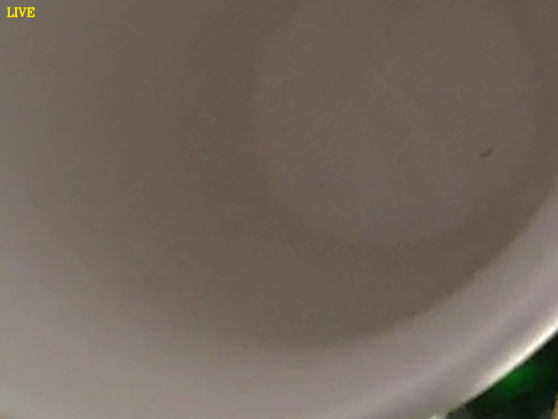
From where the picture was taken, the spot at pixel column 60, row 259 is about 3.5 inches away.
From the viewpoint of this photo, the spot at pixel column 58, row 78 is 4.0 inches away.
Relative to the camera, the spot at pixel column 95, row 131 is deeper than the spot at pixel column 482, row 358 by 1.8 inches.
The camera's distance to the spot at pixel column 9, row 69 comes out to 3.8 inches.
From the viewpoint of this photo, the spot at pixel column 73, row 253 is 3.6 inches away.
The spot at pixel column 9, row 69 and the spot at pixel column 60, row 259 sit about 1.0 inches from each other.
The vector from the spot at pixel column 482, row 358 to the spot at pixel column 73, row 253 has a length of 1.9 inches.
